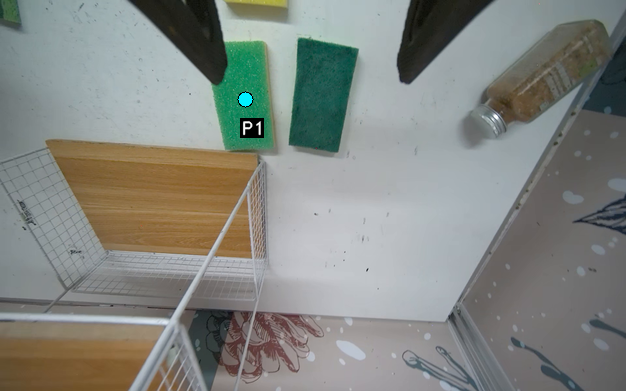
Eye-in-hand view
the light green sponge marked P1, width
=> about 6.9 cm
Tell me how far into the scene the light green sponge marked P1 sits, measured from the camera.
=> about 27.1 cm
